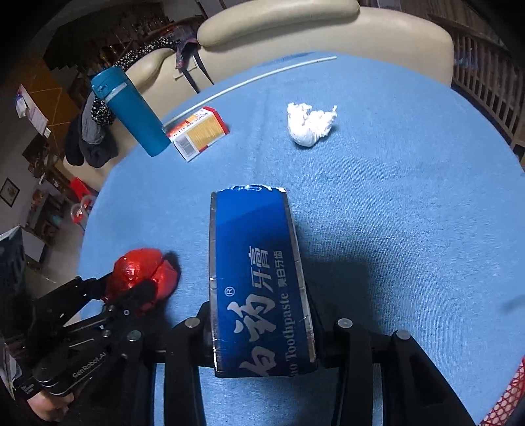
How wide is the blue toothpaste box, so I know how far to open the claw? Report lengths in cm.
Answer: 4.1
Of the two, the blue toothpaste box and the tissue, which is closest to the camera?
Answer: blue toothpaste box
